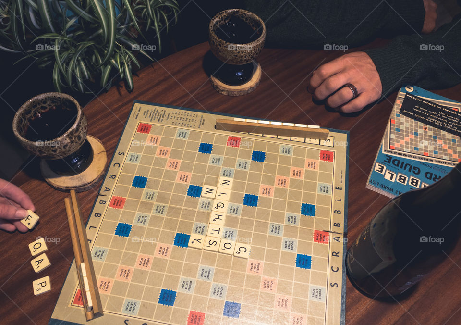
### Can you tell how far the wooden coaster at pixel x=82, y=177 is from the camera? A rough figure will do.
525mm.

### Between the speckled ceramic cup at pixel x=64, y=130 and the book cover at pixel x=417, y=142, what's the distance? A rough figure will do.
514mm.

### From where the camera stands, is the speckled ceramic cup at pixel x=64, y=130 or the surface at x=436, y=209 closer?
The surface at x=436, y=209.

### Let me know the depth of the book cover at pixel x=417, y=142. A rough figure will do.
552mm.

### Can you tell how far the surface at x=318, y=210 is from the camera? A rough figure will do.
505mm.

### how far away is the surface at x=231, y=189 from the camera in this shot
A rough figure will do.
521mm.

